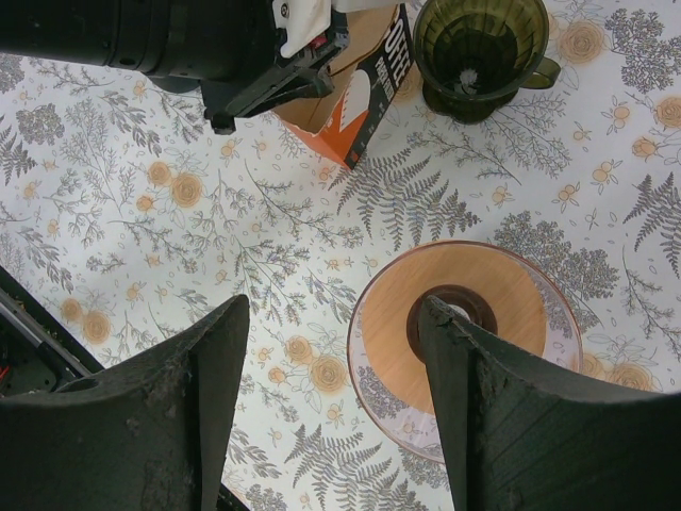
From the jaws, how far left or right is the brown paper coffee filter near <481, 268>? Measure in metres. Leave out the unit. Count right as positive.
+0.098
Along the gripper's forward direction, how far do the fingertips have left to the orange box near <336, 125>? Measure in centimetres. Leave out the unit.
21.8
